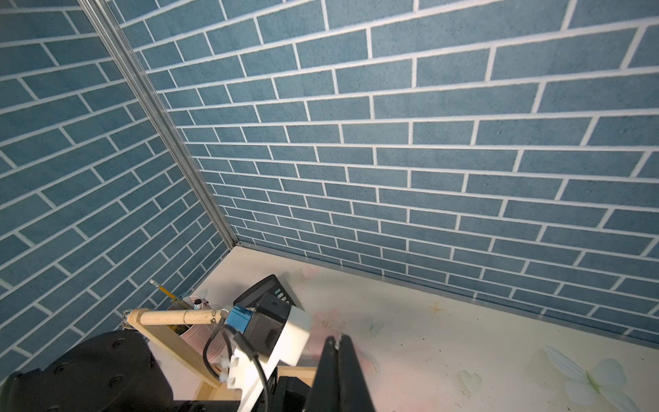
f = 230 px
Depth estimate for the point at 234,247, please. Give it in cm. about 84.9 cm
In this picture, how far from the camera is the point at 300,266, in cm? about 68.7 cm
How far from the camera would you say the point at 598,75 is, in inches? about 10.5 in
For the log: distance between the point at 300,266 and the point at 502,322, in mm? about 500 mm
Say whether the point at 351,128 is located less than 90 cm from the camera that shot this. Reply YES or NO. YES
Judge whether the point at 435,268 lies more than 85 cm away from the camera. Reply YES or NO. NO
